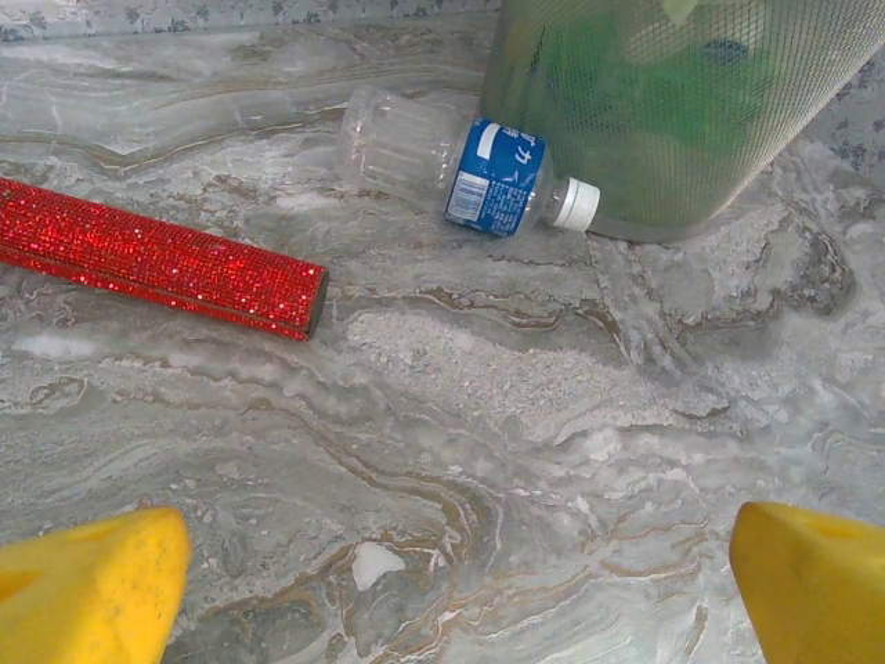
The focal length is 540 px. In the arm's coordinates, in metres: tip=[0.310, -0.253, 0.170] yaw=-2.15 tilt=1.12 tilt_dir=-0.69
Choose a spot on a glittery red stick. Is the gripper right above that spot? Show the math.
Glittery red stick: at (97, 245)
Spot straight below the gripper: (367, 655)
Gap right in the image ≈ -0.143 m
Gap up in the image ≈ 0.150 m
Image right, in the arm's axes = (cos(yaw), sin(yaw)) = (cos(-2.15), sin(-2.15)) = (-0.547, -0.837)
Image up, in the arm's axes = (-sin(yaw), cos(yaw)) = (0.837, -0.547)
Move = gap right · image right + gap up · image up = -0.143 · (-0.547, -0.837) + 0.150 · (0.837, -0.547) = (0.204, 0.038) m
Target = tip + move = (0.310, -0.253) + (0.204, 0.038) = (0.514, -0.215) m
Distance to move = √(0.204² + 0.038²) = 0.208 m
Lined up (within 0.02 m)? 0.208 ≥ 0.02, so no
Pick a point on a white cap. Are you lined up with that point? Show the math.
White cap: at (582, 199)
Spot straight below the gripper: (367, 655)
Gap right in the image ≈ 0.101 m
Gap up in the image ≈ 0.240 m
Image right, in the arm's axes = (cos(yaw), sin(yaw)) = (cos(-2.15), sin(-2.15)) = (-0.547, -0.837)
Image up, in the arm's axes = (-sin(yaw), cos(yaw)) = (0.837, -0.547)
Move = gap right · image right + gap up · image up = 0.101 · (-0.547, -0.837) + 0.240 · (0.837, -0.547) = (0.146, -0.216) m
Target = tip + move = (0.310, -0.253) + (0.146, -0.216) = (0.456, -0.469) m
Distance to move = √(0.146² + (-0.216)²) = 0.261 m
Lined up (within 0.02 m)? 0.261 ≥ 0.02, so no
